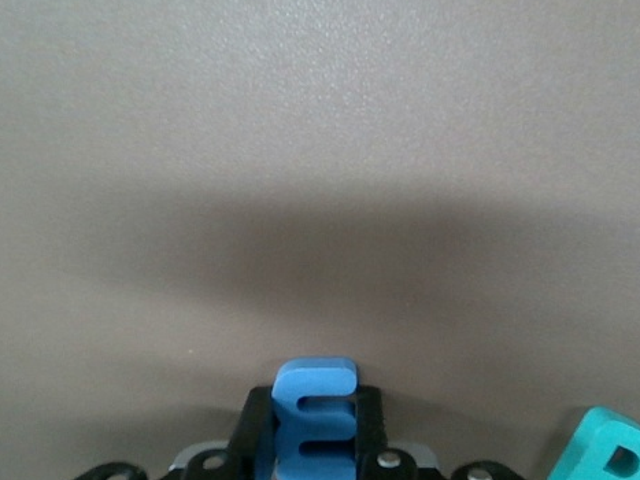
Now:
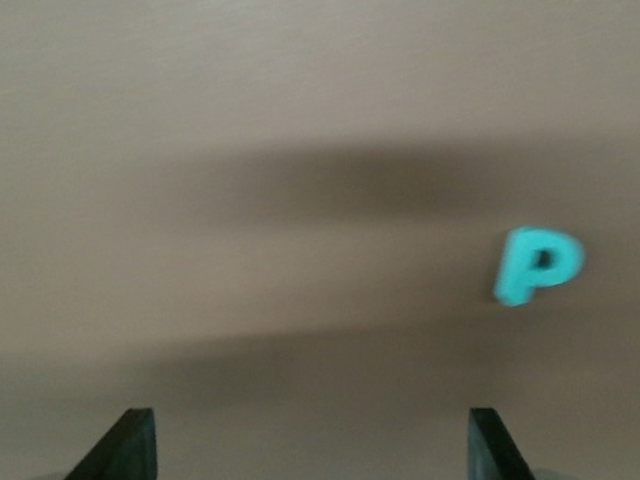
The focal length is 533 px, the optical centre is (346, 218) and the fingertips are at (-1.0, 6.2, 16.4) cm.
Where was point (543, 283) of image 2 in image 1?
out of view
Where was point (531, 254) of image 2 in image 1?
[606, 448]
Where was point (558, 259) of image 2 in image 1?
[638, 467]
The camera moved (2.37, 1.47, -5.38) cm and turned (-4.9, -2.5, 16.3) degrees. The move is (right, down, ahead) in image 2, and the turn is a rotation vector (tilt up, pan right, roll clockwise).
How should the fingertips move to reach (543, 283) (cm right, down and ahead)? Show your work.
Same point in image 1: out of view, so can't triangulate
Estimated depth ≈ 20.7 cm
Right of the camera = (x − centre x) × depth ÷ focal length = (543 − 346) × 20.7 ÷ 533 = 7.7 cm
Down from the camera = (y − centre y) × depth ÷ focal length = (283 − 218) × 20.7 ÷ 533 = 2.5 cm
Offset = (right, down, depth) − fingertips = (7.7, 2.5, 20.7) − (-1.0, 6.2, 16.4) = (8.7, -3.7, 4.3) cm
Would the fingertips close on that exact spot? no
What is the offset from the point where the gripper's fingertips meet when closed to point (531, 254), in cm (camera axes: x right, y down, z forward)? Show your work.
Same point in image 1: (606, 448)
Lens distortion: small
Without the rotation = (606, 448) rotated by (4.9, 2.5, -16.3) degrees = (676, 317)
Disparity in x = 676 − 531 = 145 px
Pixels from centre = 676 − 346 = 330 px
Depth = (focal length × move right − pixels from centre × move ahead) ÷ disparity = (533 × 2.37 − 330 × (-5.38)) ÷ 145 = (1263.21 − (-1775.4)) ÷ 145 = 3038.61 ÷ 145 = 21.0 cm
Right of the camera = (x − centre x) × depth ÷ focal length = (531 − 346) × 21.0 ÷ 533 = 7.3 cm
Down from the camera = (y − centre y) × depth ÷ focal length = (254 − 218) × 21.0 ÷ 533 = 1.4 cm
Offset = (right, down, depth) − fingertips = (7.3, 1.4, 21.0) − (-1.0, 6.2, 16.4) = (8.3, -4.8, 4.6) cm
Would the fingertips close on that exact spot? no
